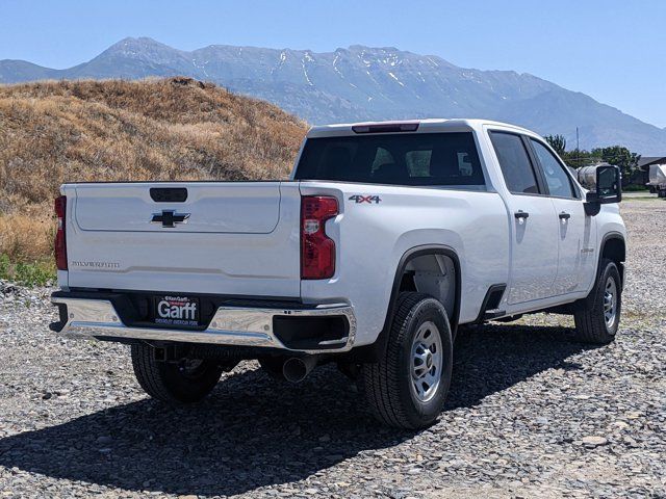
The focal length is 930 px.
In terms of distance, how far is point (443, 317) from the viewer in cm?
612

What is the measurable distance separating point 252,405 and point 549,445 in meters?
2.25

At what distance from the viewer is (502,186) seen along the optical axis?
7.15 meters

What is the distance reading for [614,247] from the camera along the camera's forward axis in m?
9.62

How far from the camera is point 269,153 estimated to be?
136ft

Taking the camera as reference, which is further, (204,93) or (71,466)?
(204,93)

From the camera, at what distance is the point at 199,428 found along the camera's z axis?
624cm

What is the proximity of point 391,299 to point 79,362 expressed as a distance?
3.85 meters

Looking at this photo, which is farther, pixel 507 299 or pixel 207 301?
pixel 507 299

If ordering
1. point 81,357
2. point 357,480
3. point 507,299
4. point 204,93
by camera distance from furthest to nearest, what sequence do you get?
point 204,93 → point 81,357 → point 507,299 → point 357,480

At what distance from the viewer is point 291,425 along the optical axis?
6.28 metres

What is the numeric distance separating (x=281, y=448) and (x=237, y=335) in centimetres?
96

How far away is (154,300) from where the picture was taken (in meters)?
5.58

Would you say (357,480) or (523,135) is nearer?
(357,480)

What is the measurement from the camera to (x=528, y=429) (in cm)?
608

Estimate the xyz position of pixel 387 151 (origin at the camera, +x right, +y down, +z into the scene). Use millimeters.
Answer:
(437, -786, 7441)

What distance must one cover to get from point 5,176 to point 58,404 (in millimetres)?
23799

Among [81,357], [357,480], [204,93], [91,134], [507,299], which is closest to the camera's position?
[357,480]

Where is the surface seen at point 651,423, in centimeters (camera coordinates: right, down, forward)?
(211, 115, 615)

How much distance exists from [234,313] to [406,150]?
2.71 metres

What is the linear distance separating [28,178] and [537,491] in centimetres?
2680

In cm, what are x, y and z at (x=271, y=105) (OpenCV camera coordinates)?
(-339, -788, 5091)

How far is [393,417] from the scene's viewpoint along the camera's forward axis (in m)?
5.84
